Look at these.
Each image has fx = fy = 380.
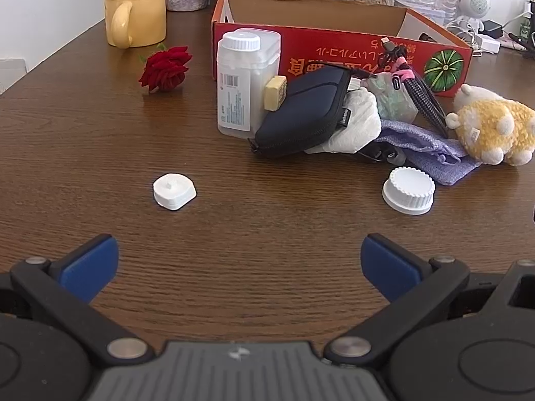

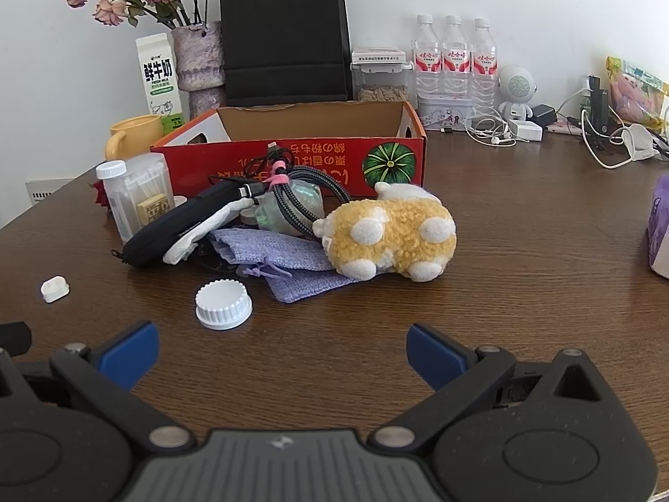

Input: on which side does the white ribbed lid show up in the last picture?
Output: left
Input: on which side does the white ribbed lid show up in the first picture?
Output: right
